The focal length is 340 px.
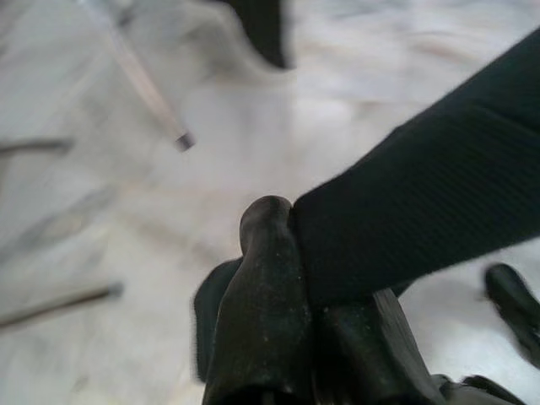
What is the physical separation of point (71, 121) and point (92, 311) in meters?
0.505

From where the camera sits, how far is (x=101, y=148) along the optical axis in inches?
33.93

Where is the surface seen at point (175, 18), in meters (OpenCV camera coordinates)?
(-0.278, -0.533, 0.965)

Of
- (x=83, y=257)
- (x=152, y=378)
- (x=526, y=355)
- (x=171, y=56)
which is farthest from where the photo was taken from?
(x=171, y=56)

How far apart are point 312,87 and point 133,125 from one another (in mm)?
473

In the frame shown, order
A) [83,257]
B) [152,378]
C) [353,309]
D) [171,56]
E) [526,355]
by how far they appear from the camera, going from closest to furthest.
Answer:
[353,309]
[526,355]
[152,378]
[83,257]
[171,56]

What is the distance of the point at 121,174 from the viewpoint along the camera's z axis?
83.6cm

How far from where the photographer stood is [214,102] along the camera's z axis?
86.7 cm

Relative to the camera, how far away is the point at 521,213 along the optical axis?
0.090m

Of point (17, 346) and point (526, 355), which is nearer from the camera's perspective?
point (526, 355)

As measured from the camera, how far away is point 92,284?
774mm

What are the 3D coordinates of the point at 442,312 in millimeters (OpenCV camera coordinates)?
(324, 208, 632)

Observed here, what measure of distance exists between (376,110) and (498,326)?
52.5cm

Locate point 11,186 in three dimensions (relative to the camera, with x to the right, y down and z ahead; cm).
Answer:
(-68.0, -4.2, 86.4)

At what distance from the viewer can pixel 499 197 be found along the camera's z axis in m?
0.092

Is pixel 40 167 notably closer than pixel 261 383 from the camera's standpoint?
No

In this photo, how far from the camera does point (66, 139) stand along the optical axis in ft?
2.888

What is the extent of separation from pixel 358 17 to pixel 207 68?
0.427 meters

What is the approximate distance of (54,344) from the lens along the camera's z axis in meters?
0.756

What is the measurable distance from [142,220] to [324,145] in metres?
0.472

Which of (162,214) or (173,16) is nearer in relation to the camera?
(162,214)

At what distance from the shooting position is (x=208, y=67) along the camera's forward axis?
0.906m

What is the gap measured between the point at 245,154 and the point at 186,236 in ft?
0.788
